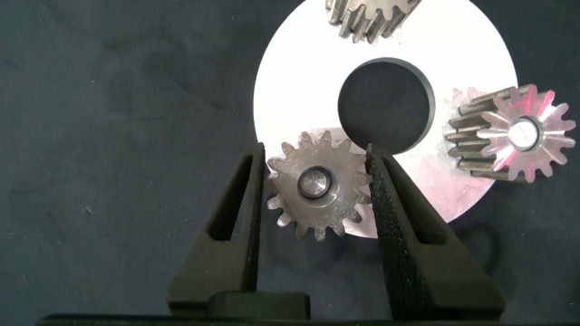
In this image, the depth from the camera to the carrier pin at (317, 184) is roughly 0.121 m.
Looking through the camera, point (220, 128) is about 0.157 m away.
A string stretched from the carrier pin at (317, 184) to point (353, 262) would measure 0.066 m.
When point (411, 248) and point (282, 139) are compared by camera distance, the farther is point (282, 139).
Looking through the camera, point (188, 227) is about 0.159 m away.
